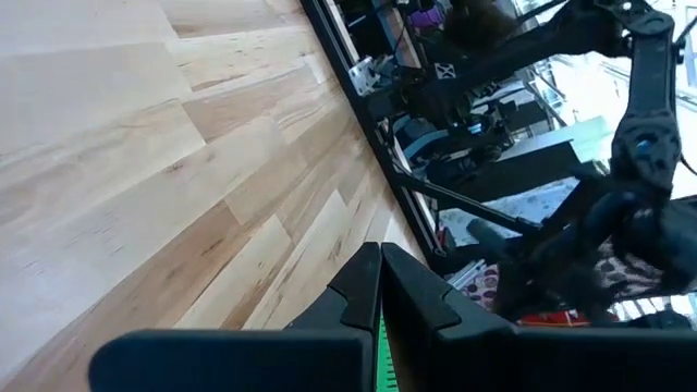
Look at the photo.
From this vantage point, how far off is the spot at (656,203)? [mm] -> 344
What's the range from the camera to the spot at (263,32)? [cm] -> 44.4
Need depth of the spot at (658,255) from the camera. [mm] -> 328
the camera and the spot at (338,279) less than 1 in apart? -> No.
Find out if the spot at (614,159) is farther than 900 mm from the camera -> No.
